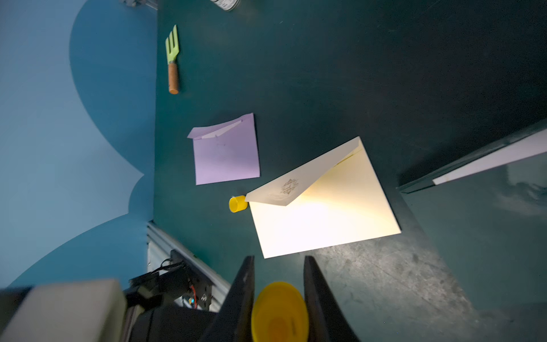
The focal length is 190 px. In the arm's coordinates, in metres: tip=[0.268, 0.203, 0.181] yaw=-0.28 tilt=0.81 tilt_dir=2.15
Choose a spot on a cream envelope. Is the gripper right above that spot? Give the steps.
Cream envelope: at (325, 213)
Spot straight below the gripper: (283, 270)
Error right in the picture ≈ -0.055 m, ignoring height (the point only appears right of the landing spot because of the viewpoint)
Error up in the picture ≈ -0.013 m, ignoring height (the point only appears above the landing spot because of the viewpoint)
Picture right, in the arm's axes = (cos(yaw), sin(yaw)) = (cos(-0.28), sin(-0.28)) = (0.961, -0.276)
Picture up, in the arm's axes = (-sin(yaw), cos(yaw)) = (0.276, 0.961)
Move = error right · picture right + error up · picture up = -0.055 · (0.961, -0.276) + (-0.013) · (0.276, 0.961) = (-0.056, 0.003) m
Goal = tip + move = (0.268, 0.203) + (-0.056, 0.003) = (0.212, 0.206) m
Distance to move = √((-0.056)² + 0.003²) = 0.056 m
Lined up (within 0.02 m)? 0.056 ≥ 0.02, so no
